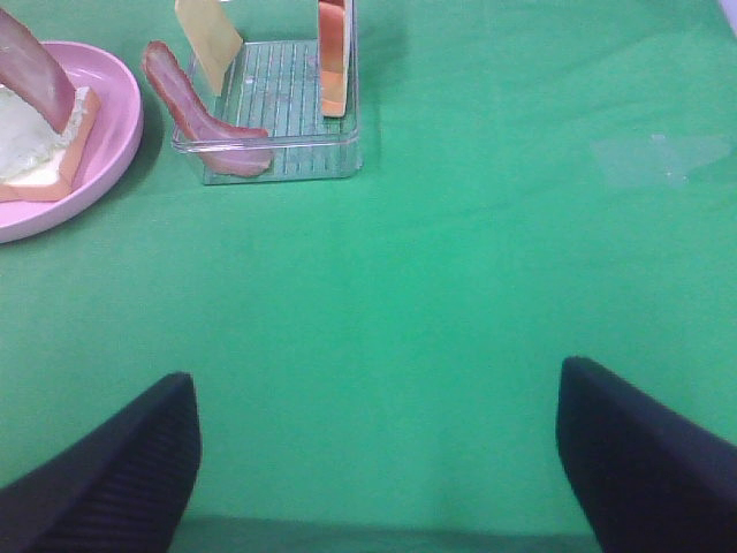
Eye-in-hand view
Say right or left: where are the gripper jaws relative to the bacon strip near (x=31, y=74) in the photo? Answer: Right
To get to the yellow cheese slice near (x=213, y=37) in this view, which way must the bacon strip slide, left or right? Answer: Right
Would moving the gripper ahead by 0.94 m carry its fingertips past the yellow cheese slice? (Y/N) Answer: Y
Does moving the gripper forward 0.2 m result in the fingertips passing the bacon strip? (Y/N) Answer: N
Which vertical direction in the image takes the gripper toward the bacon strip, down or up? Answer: Up
